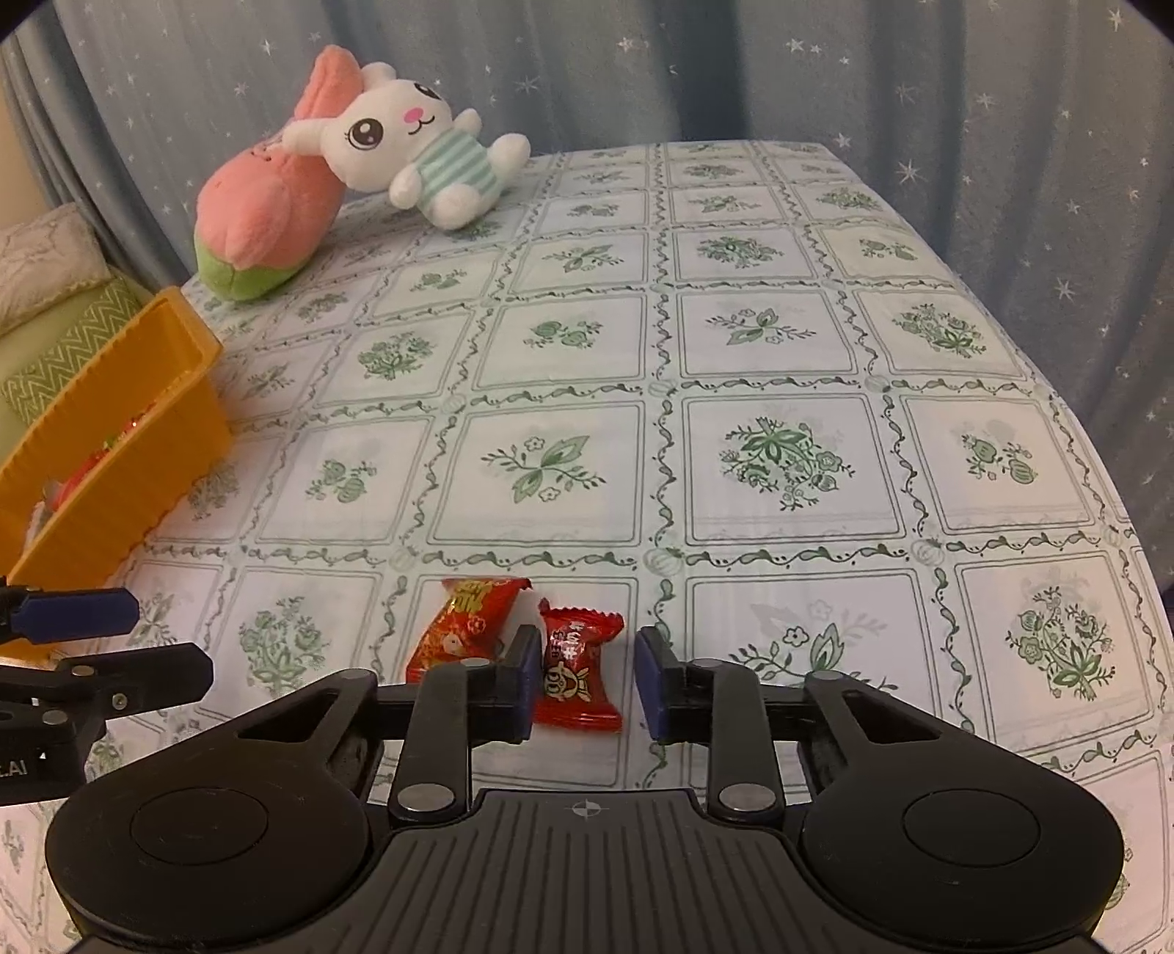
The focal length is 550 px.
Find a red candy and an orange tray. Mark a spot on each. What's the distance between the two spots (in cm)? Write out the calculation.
Red candy: at (572, 700), depth ≈ 15.5 cm
Orange tray: at (161, 359), depth ≈ 33.4 cm
Gap across the image ≈ 38.2 cm
Depth gap = 33.4 − 15.5 = 17.9 cm
Distance = √(gap across the image² + depth gap²) = √(38.2² + 17.9²) = 42.2 cm
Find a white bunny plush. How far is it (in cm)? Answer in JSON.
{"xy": [397, 140], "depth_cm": 33.8}
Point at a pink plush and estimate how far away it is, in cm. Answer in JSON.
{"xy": [271, 203], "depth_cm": 32.3}
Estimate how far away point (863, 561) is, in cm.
17.6
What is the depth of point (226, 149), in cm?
67.6
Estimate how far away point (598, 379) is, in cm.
25.3
